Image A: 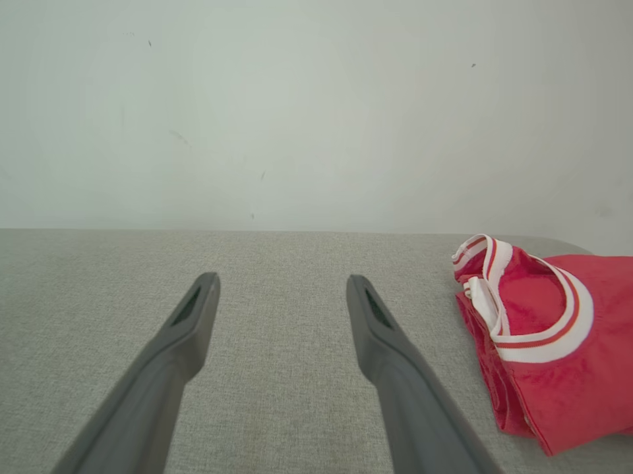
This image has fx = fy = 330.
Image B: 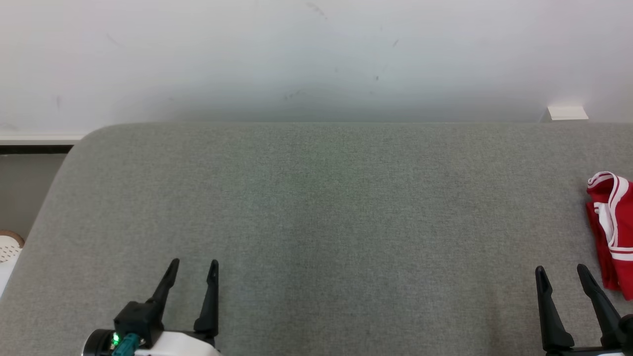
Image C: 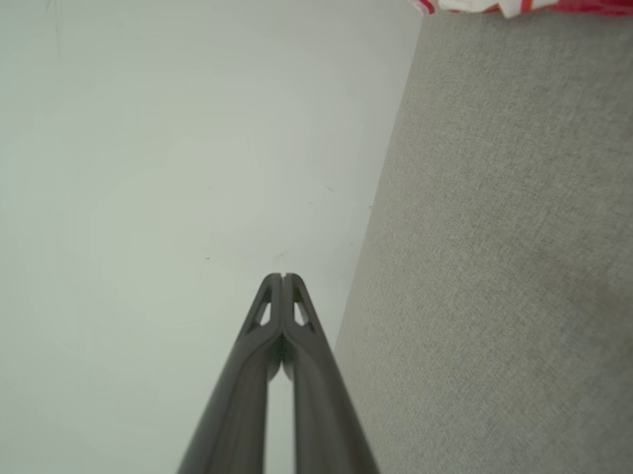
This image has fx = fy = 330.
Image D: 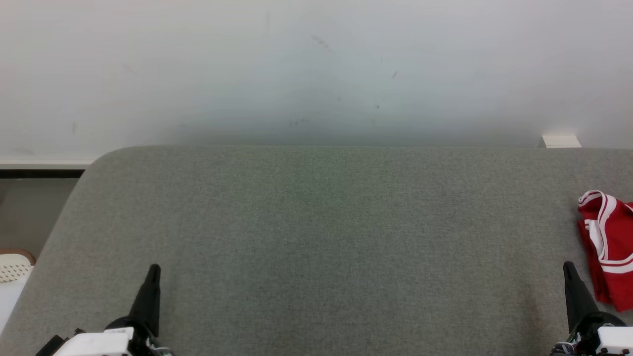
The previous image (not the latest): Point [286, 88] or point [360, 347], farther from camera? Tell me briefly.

Point [286, 88] is the more distant one.

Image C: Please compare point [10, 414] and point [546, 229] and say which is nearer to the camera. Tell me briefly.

Point [546, 229] is nearer the lens.

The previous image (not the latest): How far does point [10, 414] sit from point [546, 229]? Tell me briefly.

That's roughly 120.3 centimeters.

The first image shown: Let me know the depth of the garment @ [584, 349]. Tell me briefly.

21.0 centimeters, roughly.

